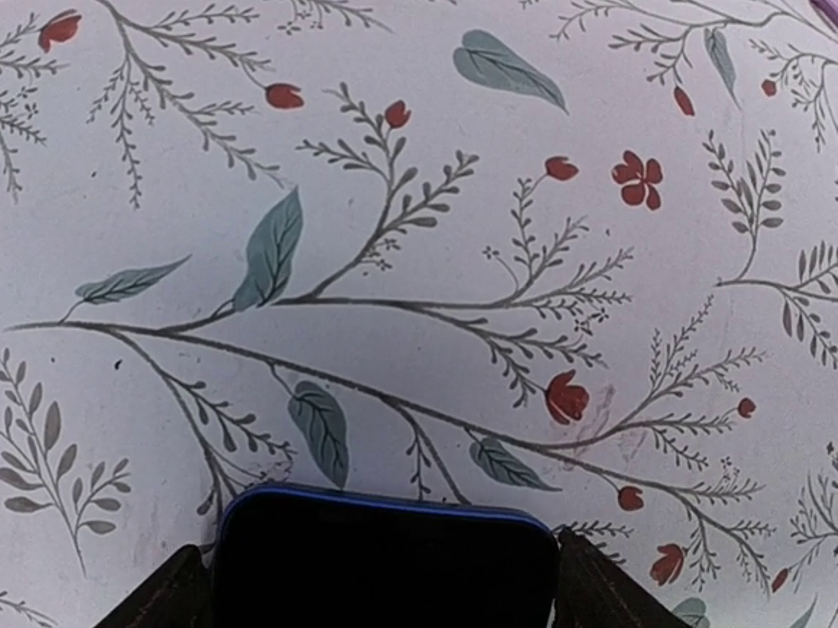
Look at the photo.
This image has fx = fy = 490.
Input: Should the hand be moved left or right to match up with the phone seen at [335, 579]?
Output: Left.
